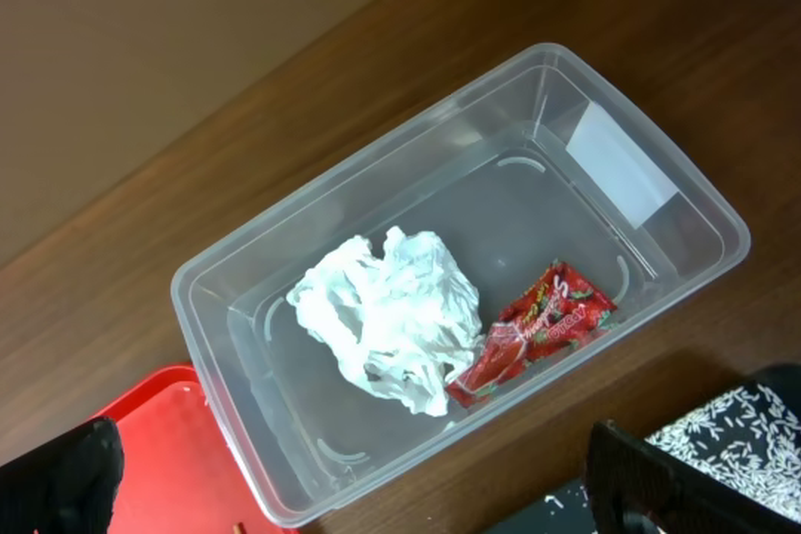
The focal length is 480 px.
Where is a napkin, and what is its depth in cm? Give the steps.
Position in the image: (386, 321)
Edges: (339, 245), (451, 380)
Size in the image = √((451 − 339)² + (380 − 245)²) = 175 px
True size ≈ 13.4 cm
Depth = focal length × true size / size in the image = 480 × 13.4 / 175 = 36.8 cm
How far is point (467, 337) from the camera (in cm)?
35.7
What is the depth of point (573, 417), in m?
0.34
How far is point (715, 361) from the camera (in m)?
0.34
